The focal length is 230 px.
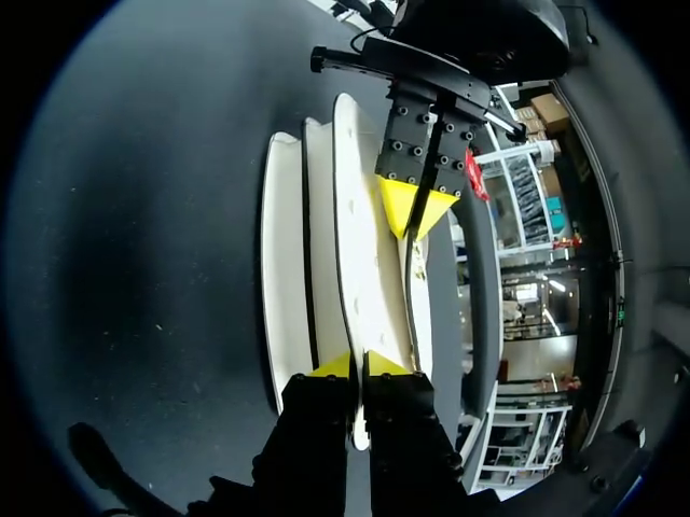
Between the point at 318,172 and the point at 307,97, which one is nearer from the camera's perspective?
the point at 318,172

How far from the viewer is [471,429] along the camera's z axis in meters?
0.957

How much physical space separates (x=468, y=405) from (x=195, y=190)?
1.230 meters

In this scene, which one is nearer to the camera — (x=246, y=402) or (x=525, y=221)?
(x=246, y=402)

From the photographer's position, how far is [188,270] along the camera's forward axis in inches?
3.68

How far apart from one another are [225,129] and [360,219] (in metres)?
0.110

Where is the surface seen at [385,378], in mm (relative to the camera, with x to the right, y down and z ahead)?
(11, 43, 80)

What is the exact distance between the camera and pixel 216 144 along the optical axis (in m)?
0.107

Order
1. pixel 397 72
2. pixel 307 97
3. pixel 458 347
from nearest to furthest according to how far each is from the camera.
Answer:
1. pixel 397 72
2. pixel 307 97
3. pixel 458 347

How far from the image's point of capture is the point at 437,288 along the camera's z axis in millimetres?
354

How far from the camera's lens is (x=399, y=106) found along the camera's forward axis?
0.340 feet

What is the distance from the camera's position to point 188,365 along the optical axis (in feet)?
0.276

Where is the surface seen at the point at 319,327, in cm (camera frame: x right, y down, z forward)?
(-2.2, 3.5, 12.8)

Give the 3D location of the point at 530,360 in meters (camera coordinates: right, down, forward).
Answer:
(3.357, 1.799, 3.201)

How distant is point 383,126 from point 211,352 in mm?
338

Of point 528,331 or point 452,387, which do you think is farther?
point 528,331

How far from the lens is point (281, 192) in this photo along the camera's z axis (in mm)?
140

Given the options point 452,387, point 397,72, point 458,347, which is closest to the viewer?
point 397,72

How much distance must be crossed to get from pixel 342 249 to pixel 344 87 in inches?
10.09

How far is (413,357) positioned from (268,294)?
0.100 meters

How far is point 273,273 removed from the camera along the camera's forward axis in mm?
132

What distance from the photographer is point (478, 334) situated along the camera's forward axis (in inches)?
34.38

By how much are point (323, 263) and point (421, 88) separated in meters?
0.117
